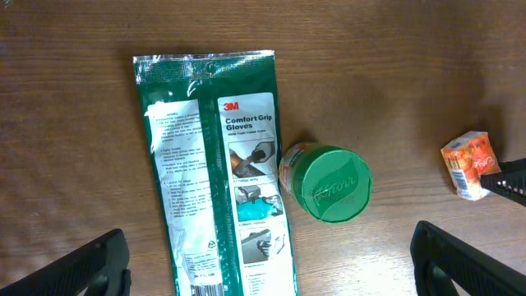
Which edge should a side-to-side scan start from, left or right, if the green-lidded jar is meant to come after the packet at x=209, y=93? left
To put the green-lidded jar on the opposite side of the packet at x=209, y=93 in the camera's view, should it be moved left or right? left
